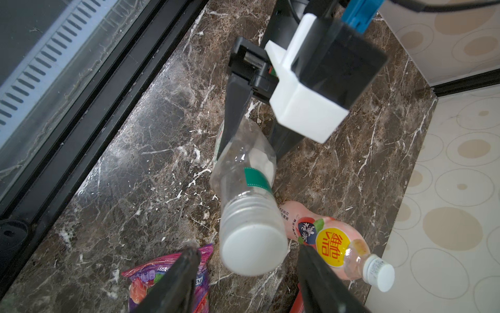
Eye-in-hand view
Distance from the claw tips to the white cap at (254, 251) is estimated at 0.003 m.
